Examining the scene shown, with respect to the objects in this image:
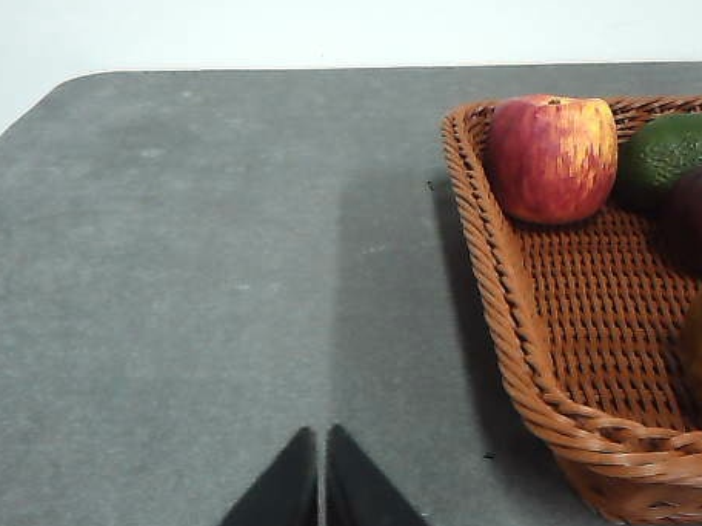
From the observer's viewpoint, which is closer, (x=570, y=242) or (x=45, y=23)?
(x=570, y=242)

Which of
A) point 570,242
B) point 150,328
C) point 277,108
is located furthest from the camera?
point 277,108

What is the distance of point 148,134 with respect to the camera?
55.8 centimetres

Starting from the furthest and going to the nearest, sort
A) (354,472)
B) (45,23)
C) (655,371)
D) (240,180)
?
(45,23), (240,180), (655,371), (354,472)

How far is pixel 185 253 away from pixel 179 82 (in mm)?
330

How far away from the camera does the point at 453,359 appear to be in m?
0.320

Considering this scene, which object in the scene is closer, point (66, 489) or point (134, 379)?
point (66, 489)

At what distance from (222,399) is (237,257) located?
118 mm

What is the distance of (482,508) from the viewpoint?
25.0cm

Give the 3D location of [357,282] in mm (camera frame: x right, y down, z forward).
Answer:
(4, 10, 375)

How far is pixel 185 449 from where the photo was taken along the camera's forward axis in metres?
0.272

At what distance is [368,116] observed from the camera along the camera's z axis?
23.29 inches

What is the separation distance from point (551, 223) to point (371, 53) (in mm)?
369

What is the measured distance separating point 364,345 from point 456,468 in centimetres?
8.1

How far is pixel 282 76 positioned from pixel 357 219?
30.6 cm

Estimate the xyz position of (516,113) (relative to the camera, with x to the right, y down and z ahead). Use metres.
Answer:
(0.088, -0.080, 0.381)

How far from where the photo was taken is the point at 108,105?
62.1 cm

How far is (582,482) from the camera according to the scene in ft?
0.791

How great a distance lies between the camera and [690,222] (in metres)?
0.346

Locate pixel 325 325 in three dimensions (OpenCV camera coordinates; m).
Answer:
(-0.013, 0.031, 0.342)

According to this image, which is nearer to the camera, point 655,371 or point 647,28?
point 655,371

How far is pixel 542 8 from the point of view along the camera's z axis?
0.683 meters

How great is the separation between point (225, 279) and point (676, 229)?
0.232 m
